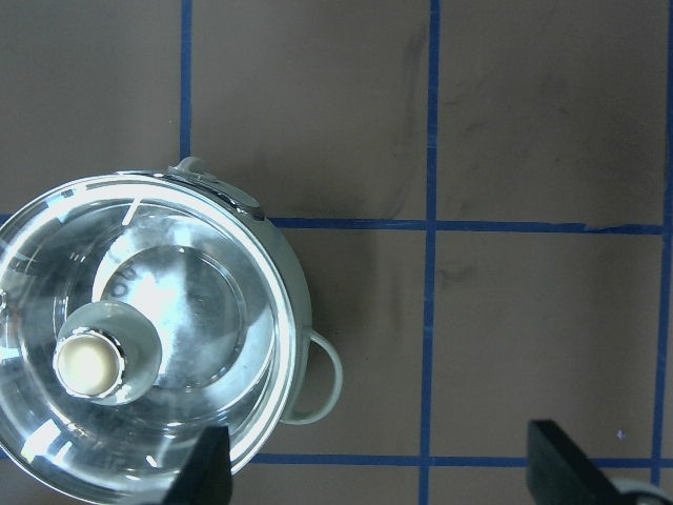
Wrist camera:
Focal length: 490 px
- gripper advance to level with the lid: 16.8 cm.
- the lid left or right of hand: Left.
